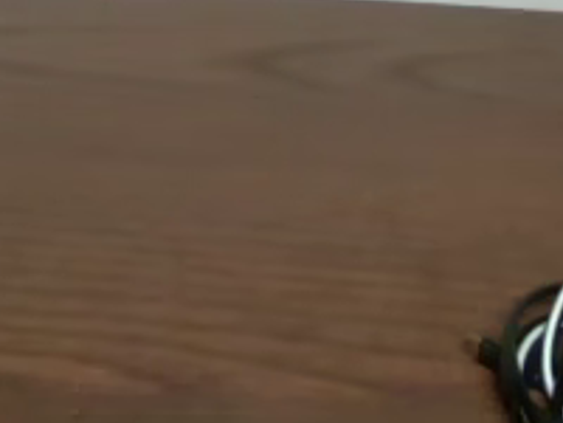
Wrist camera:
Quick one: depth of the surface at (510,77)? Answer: 0.514 metres
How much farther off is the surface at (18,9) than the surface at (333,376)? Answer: 0.246 metres
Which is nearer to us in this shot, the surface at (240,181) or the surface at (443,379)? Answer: the surface at (443,379)
